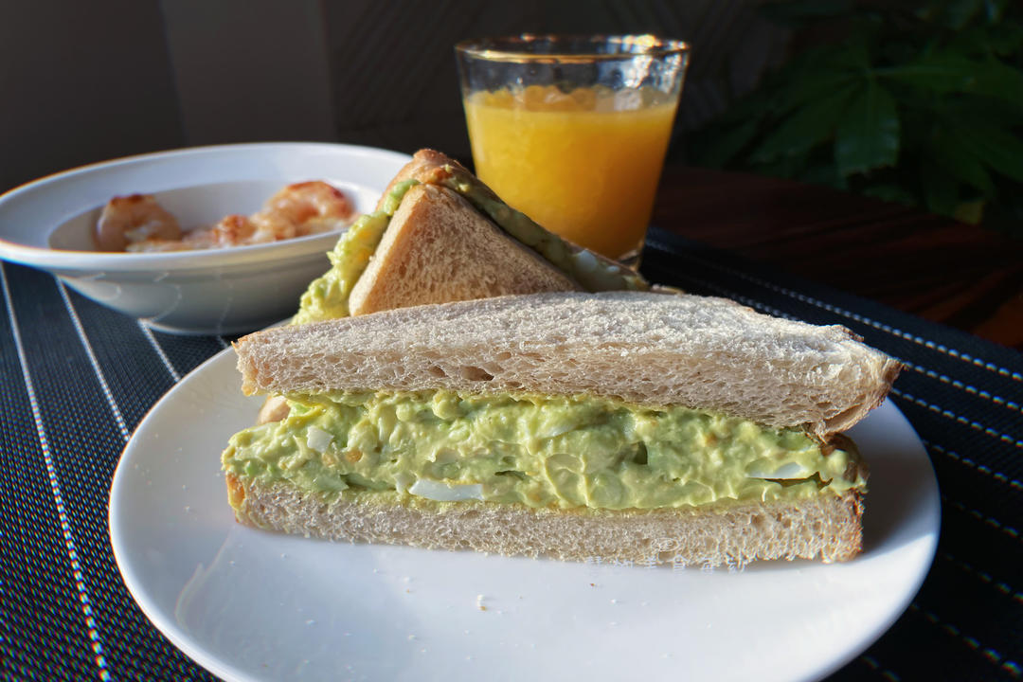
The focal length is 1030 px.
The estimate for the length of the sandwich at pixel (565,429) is 5.5 inches.
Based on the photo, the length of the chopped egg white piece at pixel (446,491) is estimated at 0.7 inches.
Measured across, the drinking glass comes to 3.2 inches.
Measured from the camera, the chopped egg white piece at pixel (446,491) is 9.1 inches away.
